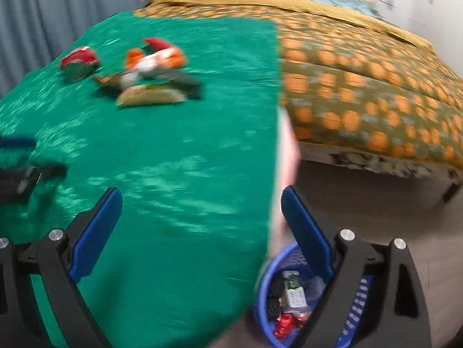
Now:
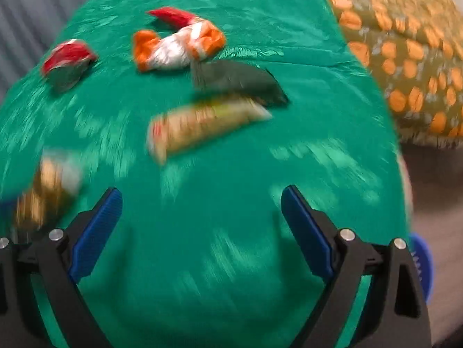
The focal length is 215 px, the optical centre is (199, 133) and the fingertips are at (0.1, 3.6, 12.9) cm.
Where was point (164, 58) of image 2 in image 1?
[143, 67]
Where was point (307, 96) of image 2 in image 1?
[221, 94]
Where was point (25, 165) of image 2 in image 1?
[35, 119]
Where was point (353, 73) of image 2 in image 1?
[266, 84]
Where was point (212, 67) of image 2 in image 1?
[169, 76]
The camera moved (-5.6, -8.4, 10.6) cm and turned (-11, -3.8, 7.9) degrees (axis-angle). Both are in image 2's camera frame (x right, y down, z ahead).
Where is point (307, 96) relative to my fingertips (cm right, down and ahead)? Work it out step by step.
In image 1: (221, 94)
Lens distortion: too large to triangulate
Depth by eye ≈ 17.5 cm
Right of the camera ≈ 9.8 cm
Down from the camera ≈ -3.4 cm
From the fingertips = (right, down, depth) - fingertips = (9.8, -3.4, 17.5) - (0.1, 3.6, 12.9) = (9.7, -7.0, 4.6) cm
Is that point where the fingertips would close? no
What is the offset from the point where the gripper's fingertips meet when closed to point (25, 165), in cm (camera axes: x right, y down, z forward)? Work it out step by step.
In image 1: (35, 119)
Lens distortion: too large to triangulate
Depth by eye ≈ 19.9 cm
Right of the camera ≈ -21.8 cm
Down from the camera ≈ 3.9 cm
From the fingertips = (right, down, depth) - fingertips = (-21.8, 3.9, 19.9) - (0.1, 3.6, 12.9) = (-21.9, 0.3, 7.0) cm
Is that point where the fingertips would close? no
